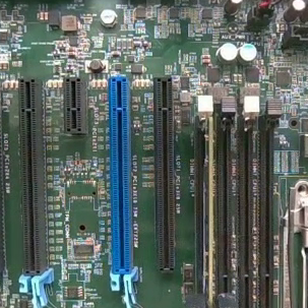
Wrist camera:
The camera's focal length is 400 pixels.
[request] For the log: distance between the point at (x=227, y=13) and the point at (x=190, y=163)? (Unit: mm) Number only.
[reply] 74
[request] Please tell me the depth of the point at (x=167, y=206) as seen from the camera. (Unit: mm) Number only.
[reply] 189
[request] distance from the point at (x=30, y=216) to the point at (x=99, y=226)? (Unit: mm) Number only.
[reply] 33
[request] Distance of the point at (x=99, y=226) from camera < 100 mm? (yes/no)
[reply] No
